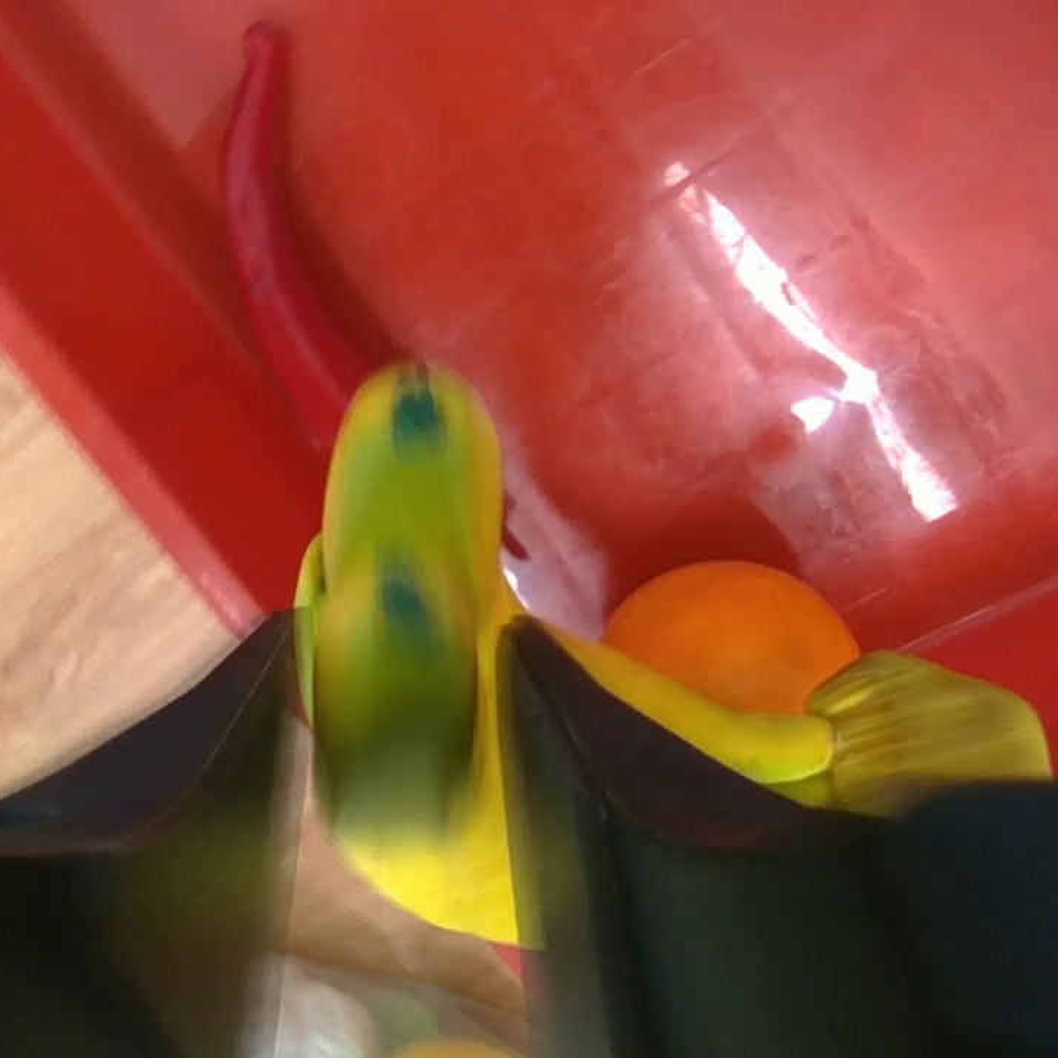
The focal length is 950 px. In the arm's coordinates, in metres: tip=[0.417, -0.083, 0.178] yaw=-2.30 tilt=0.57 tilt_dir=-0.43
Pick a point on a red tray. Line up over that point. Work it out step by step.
Red tray: at (875, 274)
Going straight down, the gripper lands at: (398, 634)
Gap right in the image ≈ 0.103 m
Gap up in the image ≈ 0.042 m
Image right, in the arm's axes = (cos(yaw), sin(yaw)) = (cos(-2.30), sin(-2.30)) = (-0.666, -0.746)
Image up, in the arm's axes = (-sin(yaw), cos(yaw)) = (0.746, -0.666)
Move = gap right × image right + gap up × image up = 0.103 × (-0.666, -0.746) + 0.042 × (0.746, -0.666) = (-0.037, -0.105) m
New position = tip + move = (0.417, -0.083) + (-0.037, -0.105) = (0.380, -0.188) m
Length of the move = √((-0.037)² + (-0.105)²) = 0.111 m
Lined up already (within 0.02 m)? 0.111 ≥ 0.02, so no
